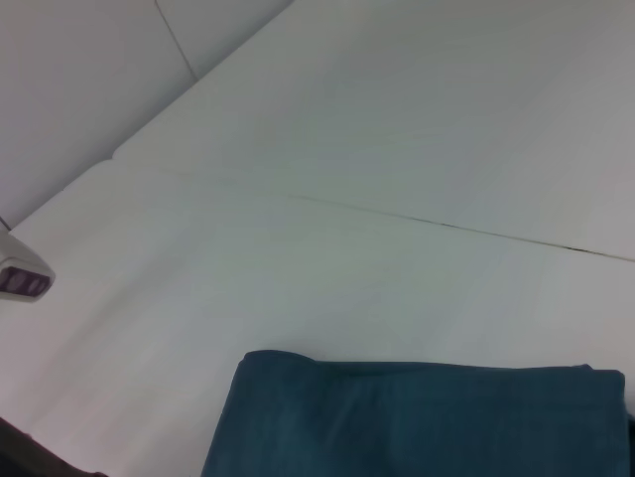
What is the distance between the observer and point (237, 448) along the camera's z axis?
42.2 centimetres

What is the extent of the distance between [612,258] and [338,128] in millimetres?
371

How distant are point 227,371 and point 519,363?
224mm

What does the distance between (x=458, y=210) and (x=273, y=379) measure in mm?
216

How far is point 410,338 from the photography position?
0.44 metres

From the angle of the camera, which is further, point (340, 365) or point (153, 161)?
point (153, 161)

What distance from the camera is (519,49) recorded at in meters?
0.70

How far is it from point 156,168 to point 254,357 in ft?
1.39

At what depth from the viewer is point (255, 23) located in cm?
108.1

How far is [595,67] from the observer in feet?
2.02

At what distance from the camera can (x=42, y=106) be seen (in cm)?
83.5

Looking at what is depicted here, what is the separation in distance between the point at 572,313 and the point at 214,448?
0.869ft

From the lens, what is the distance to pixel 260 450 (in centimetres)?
41.4

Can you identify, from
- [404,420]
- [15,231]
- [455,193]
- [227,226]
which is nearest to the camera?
[404,420]

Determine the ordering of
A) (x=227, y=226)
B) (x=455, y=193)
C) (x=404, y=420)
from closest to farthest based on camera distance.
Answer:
(x=404, y=420) → (x=455, y=193) → (x=227, y=226)

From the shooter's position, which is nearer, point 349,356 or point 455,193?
point 349,356

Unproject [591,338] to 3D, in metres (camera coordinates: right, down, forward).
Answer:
(0.171, 0.063, 0.388)

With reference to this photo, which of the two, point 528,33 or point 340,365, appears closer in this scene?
point 340,365

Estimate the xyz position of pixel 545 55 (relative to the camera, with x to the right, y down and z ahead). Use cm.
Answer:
(24.3, -20.3, 66.6)

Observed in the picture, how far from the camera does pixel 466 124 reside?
62.2 cm

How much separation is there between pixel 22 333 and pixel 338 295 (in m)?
0.36

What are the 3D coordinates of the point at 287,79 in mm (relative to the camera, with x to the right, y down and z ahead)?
(-53, -234, 882)

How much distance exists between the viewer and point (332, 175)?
0.64m
